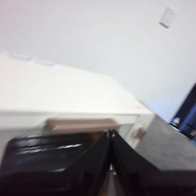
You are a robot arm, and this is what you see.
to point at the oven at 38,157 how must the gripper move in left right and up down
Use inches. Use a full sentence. The horizontal and vertical correction to target the oven at 38,157 is 6.4 inches left and 7.8 inches down.
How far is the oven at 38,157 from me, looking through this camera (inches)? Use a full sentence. Relative to the camera, the oven at 38,157 sits at a depth of 16.4 inches.
